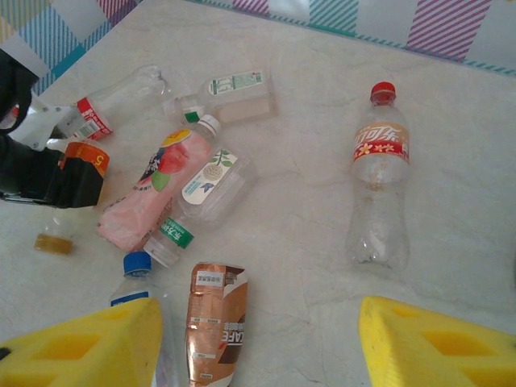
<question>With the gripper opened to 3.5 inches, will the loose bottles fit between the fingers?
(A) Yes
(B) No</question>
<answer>(A)</answer>
